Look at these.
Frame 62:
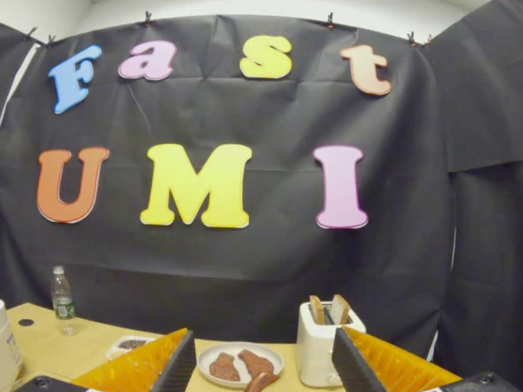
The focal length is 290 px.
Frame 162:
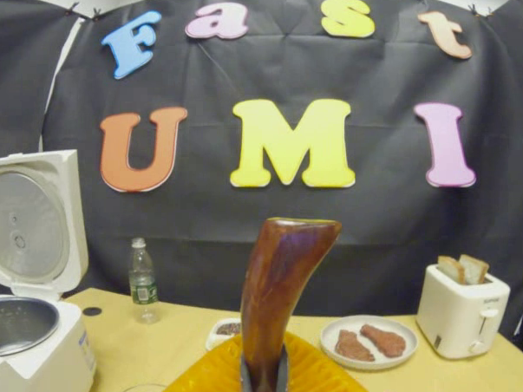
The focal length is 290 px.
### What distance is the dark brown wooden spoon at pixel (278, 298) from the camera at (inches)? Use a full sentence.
By my estimate, the dark brown wooden spoon at pixel (278, 298) is 3.6in from the camera.

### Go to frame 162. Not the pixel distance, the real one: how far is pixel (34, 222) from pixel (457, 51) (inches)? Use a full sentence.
Pixel (34, 222) and pixel (457, 51) sit about 54.7in from each other.

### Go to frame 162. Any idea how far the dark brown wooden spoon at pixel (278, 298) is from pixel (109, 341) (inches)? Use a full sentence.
The 3D distance between the dark brown wooden spoon at pixel (278, 298) and pixel (109, 341) comes to 22.6in.

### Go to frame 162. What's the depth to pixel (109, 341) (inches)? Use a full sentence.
The z-distance from the camera to pixel (109, 341) is 17.6in.

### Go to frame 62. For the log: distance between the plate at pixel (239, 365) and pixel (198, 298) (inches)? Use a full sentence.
The plate at pixel (239, 365) and pixel (198, 298) are 13.2in apart.

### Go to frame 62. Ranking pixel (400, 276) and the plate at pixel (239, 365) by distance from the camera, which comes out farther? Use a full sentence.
Of pixel (400, 276) and the plate at pixel (239, 365), the one sitting further away is pixel (400, 276).

